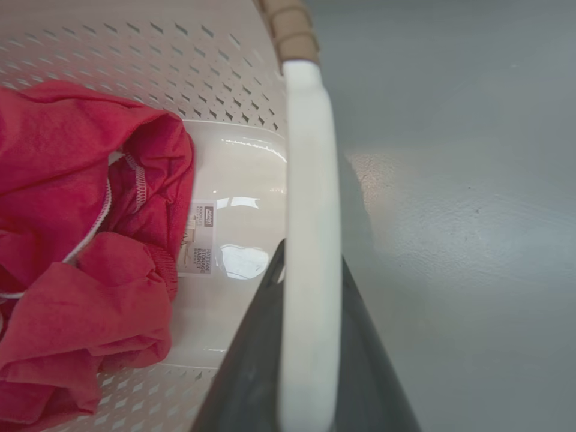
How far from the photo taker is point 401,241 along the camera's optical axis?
0.245 metres

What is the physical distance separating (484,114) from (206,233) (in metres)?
0.249

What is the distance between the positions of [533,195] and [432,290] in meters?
0.113

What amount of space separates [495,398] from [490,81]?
26.6 cm

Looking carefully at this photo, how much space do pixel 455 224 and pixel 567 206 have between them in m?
0.088

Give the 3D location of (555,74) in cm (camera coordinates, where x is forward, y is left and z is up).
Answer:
(22.4, -22.1, 11.8)

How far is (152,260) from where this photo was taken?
8.24 inches

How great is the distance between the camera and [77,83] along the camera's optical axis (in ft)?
0.686

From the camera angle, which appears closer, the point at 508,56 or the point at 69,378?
the point at 69,378

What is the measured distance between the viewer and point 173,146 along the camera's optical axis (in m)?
0.238

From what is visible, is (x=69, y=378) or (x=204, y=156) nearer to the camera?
(x=69, y=378)

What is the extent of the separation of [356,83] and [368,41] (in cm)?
3.8

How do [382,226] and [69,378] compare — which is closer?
[69,378]

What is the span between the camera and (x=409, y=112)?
25.6 centimetres

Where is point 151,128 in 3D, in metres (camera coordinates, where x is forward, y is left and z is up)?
(0.235, 0.101, 0.065)

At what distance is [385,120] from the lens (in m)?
0.262

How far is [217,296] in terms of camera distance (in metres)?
0.231

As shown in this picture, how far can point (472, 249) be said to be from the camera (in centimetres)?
23.1

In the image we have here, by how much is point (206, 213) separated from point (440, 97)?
22.0 cm

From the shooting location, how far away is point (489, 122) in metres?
0.237

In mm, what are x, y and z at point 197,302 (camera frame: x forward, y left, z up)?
(232, 70, -67)
